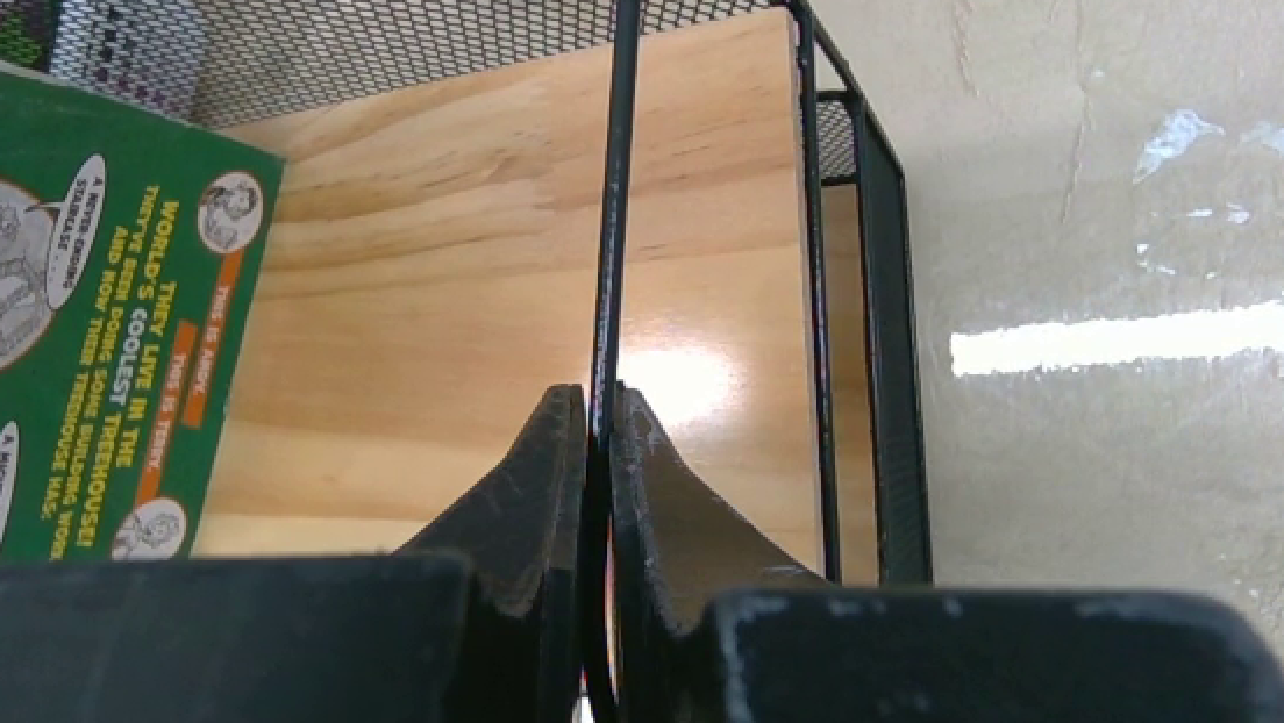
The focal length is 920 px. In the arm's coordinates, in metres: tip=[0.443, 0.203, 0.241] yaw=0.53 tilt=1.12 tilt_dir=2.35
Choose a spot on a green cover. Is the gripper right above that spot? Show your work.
Green cover: pixel (54, 240)
Spot straight below the gripper: (717, 421)
Error right in the picture ~ -0.126 m
Error up in the picture ~ 0.038 m
Picture right, in the arm's axes = (cos(yaw), sin(yaw)) = (cos(0.53), sin(0.53)) = (0.863, 0.506)
Picture up, in the arm's axes = (-sin(yaw), cos(yaw)) = (-0.506, 0.863)
Move = error right * picture right + error up * picture up = -0.126 * (0.863, 0.506) + 0.038 * (-0.506, 0.863) = (-0.128, -0.031) m
New position = tip + move = (0.443, 0.203) + (-0.128, -0.031) = (0.315, 0.172) m
Length of the move = sqrt((-0.128)**2 + (-0.031)**2) = 0.132 m
Lined up (within 0.02 m)? 0.132 >= 0.02, so no
